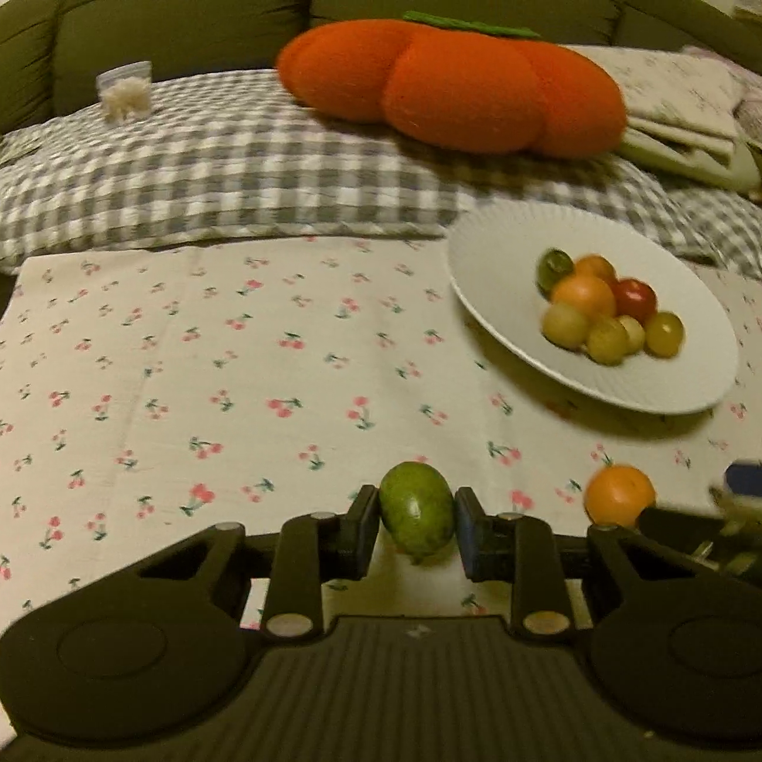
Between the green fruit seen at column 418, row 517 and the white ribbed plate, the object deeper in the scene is the white ribbed plate.
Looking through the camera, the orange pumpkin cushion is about twenty-seven centimetres away.
